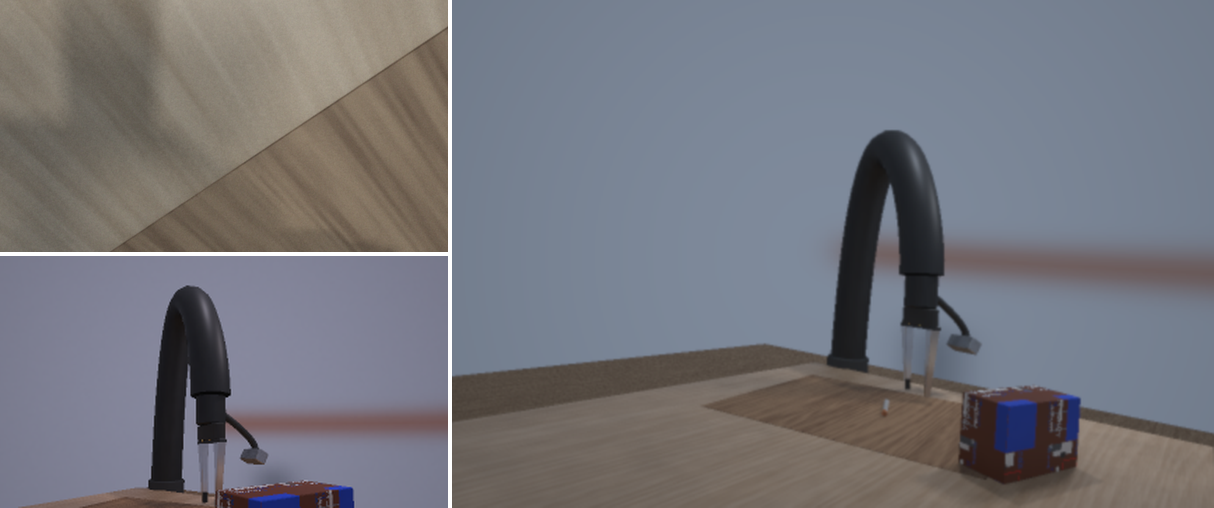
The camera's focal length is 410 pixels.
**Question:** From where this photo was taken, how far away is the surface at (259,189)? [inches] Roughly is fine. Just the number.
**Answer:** 4

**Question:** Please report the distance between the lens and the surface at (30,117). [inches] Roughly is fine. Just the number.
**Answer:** 3

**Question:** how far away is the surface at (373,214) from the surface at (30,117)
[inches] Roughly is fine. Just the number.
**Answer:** 3

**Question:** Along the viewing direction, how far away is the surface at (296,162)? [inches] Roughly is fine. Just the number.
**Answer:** 4

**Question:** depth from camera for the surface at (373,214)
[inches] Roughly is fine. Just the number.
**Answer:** 4

